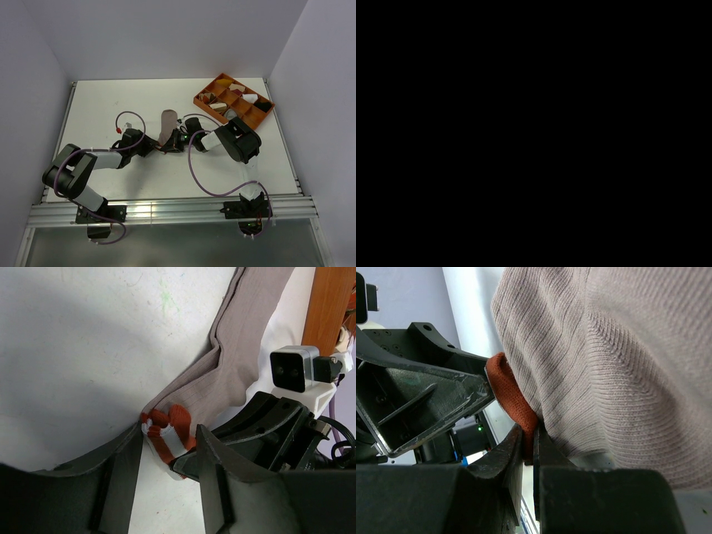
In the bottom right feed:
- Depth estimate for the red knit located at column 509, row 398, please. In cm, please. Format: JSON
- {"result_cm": 12.9}
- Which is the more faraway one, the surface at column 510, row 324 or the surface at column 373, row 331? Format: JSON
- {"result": "surface at column 373, row 331"}
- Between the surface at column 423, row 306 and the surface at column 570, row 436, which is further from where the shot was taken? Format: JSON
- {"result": "surface at column 423, row 306"}
